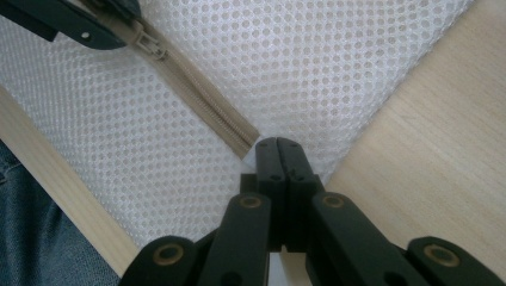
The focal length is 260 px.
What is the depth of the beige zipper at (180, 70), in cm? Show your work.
True size ~ 1.5 cm
Edge pixels: (168, 84), (190, 61)
Size in the image = sqrt((190 - 168)**2 + (84 - 61)**2) = 32 px
Depth = focal length * true size / size in the image = 260 * 1.5 / 32 = 12.2 cm
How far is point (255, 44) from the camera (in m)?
0.112
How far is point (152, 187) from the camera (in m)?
0.119
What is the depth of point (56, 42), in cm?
12.5
